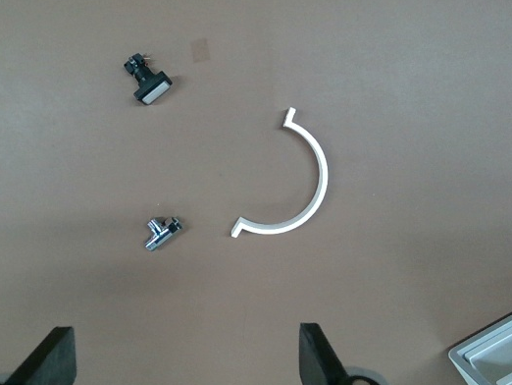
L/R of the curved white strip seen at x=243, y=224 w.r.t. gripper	Right.
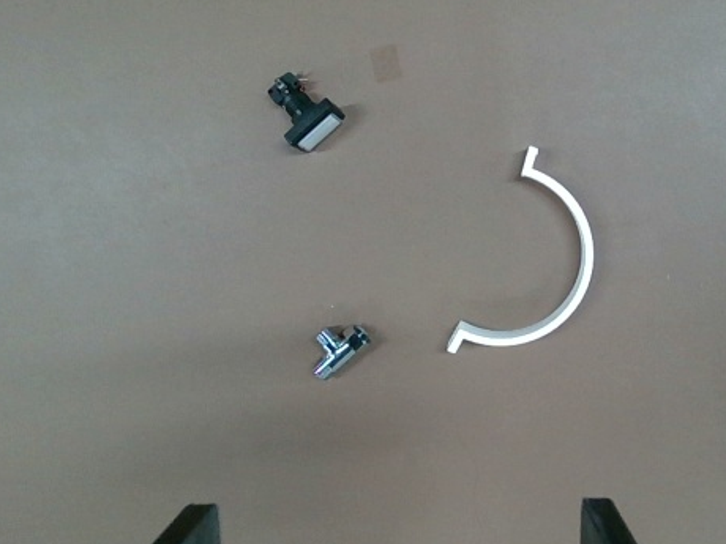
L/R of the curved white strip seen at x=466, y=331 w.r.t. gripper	Right.
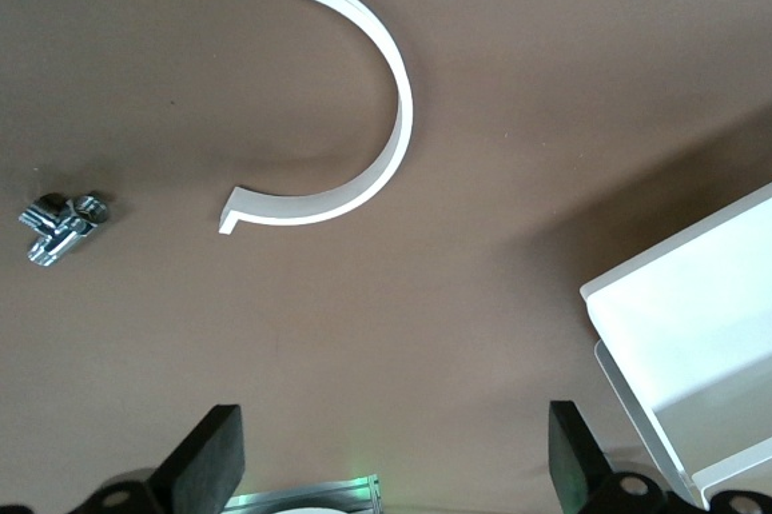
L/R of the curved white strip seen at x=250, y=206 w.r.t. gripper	Left.
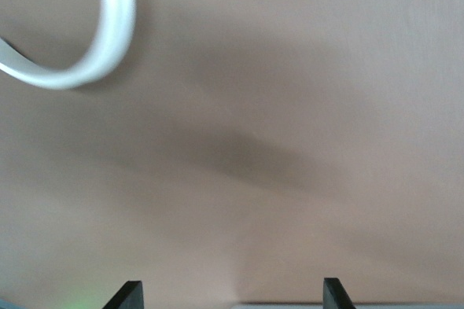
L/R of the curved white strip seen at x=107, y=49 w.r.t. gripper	Left.
